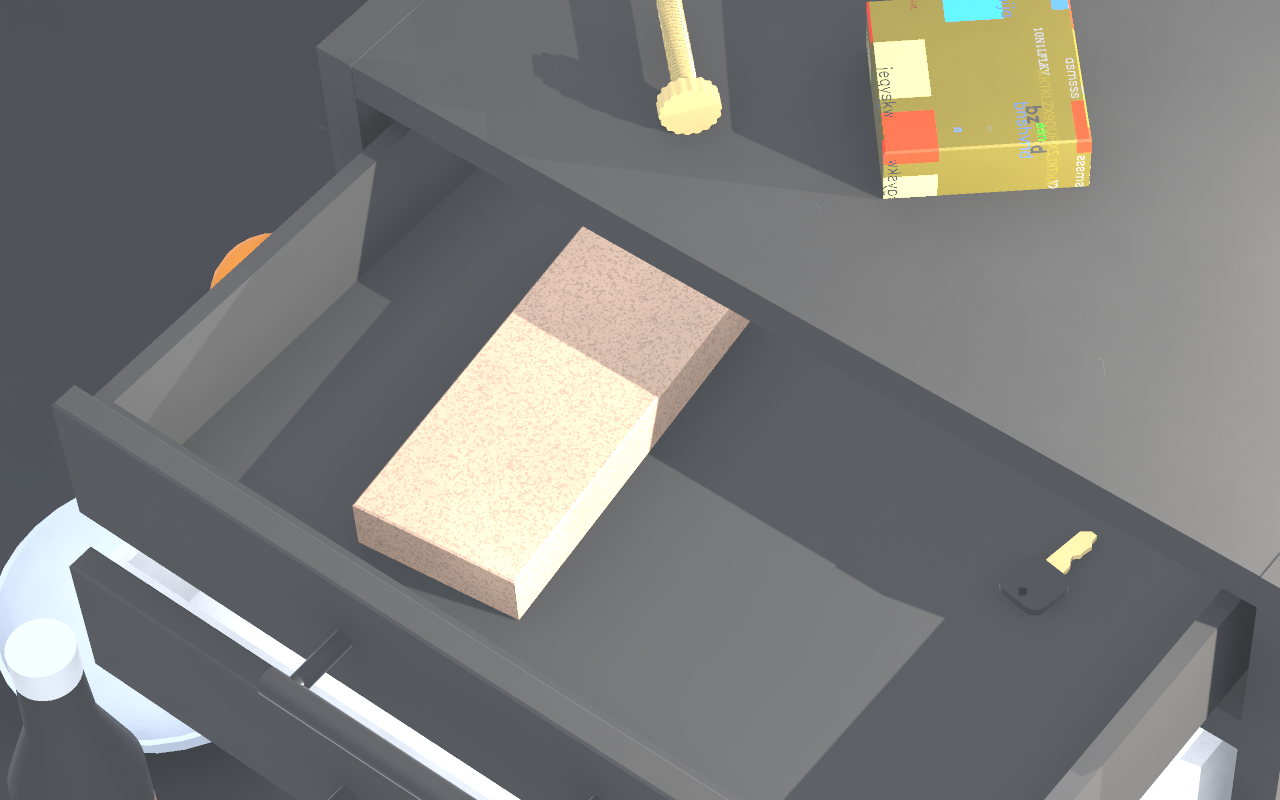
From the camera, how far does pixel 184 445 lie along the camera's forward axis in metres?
1.46

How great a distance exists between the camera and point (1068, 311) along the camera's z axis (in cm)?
137.3

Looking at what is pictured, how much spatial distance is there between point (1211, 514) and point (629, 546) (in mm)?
228

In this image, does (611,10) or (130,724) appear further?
(130,724)

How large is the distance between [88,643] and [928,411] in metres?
0.63

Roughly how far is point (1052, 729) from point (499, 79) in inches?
12.93

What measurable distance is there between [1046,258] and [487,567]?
0.23 meters

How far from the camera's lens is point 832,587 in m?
1.40

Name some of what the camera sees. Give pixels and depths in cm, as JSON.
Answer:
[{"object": "bolt", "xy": [685, 90], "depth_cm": 141.8}, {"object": "box", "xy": [545, 424], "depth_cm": 142.8}]

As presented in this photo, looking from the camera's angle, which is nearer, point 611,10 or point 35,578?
point 611,10

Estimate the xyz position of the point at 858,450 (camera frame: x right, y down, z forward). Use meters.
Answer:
(0.083, 0.019, 1.444)

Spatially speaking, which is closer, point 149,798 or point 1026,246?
point 1026,246

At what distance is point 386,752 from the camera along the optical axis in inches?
52.07

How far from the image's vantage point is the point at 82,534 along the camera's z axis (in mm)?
1861

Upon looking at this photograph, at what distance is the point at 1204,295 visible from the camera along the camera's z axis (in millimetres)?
1374

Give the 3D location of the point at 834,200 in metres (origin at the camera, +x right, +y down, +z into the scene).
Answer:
(0.072, -0.074, 1.412)

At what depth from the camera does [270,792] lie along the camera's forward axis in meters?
1.80

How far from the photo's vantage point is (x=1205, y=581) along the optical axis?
1.40 m
